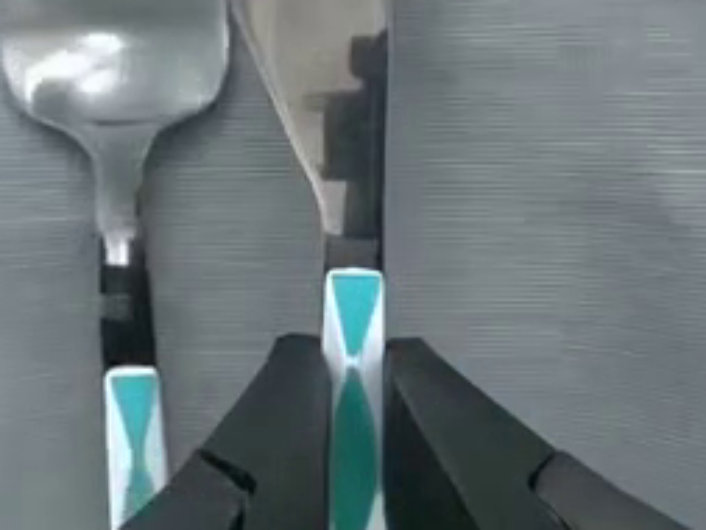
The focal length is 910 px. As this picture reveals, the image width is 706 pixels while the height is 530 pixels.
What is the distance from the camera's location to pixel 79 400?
0.12 m

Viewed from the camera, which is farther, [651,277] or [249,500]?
[651,277]

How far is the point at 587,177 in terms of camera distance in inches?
4.71

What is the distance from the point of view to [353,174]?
112 mm

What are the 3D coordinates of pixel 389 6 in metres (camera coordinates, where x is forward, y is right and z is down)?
(0.111, 0.004, -0.032)

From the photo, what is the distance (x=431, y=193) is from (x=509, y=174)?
10mm

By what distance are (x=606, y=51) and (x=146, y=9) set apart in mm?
58

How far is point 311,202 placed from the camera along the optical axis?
4.64 inches

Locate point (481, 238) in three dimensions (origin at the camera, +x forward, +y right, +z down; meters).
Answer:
(0.120, 0.017, -0.004)

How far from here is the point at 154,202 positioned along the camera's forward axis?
117mm

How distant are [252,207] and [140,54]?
0.02 meters

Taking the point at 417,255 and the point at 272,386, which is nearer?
the point at 272,386

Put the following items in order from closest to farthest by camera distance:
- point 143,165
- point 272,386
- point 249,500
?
1. point 249,500
2. point 272,386
3. point 143,165

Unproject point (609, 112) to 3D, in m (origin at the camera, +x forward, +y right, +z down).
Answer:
(0.118, 0.033, -0.020)

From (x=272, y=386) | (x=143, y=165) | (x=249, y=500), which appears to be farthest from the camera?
(x=143, y=165)

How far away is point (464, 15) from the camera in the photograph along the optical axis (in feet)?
0.38

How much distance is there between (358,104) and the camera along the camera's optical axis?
11.1 centimetres

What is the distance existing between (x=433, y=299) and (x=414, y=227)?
1.0 centimetres

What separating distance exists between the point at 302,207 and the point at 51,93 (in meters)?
0.04

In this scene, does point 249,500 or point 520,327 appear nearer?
point 249,500

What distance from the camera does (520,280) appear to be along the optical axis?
0.399ft

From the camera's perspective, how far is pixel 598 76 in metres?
0.12

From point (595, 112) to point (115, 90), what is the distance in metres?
0.06
